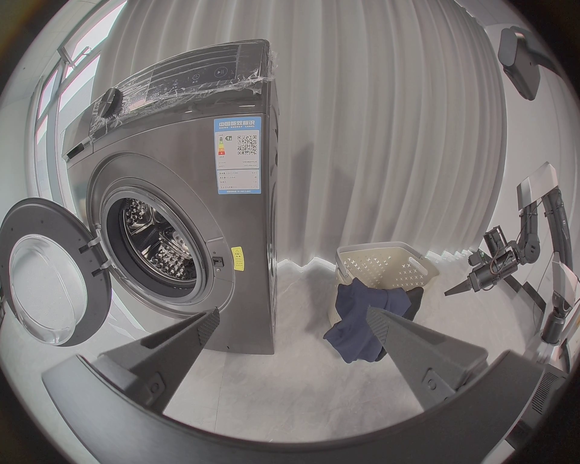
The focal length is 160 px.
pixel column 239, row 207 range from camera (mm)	237
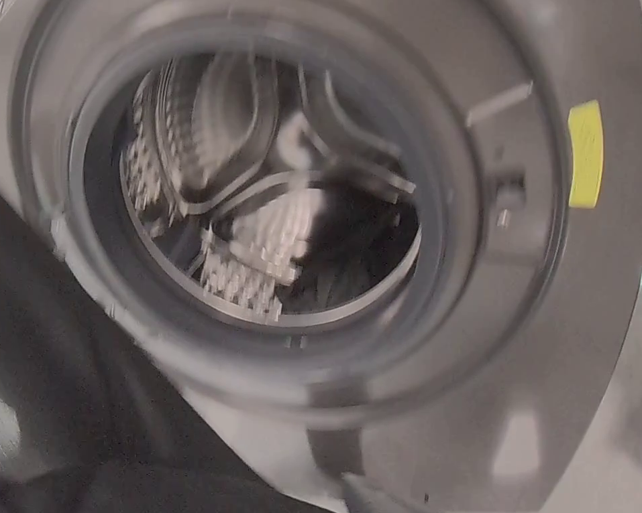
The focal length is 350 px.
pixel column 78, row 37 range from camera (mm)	189
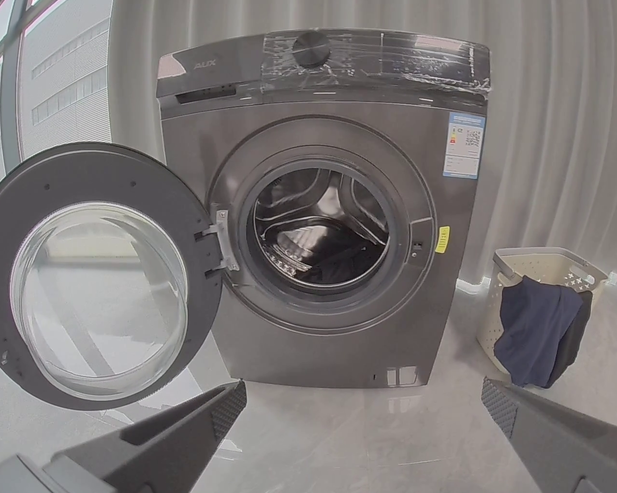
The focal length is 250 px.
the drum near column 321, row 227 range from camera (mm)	785
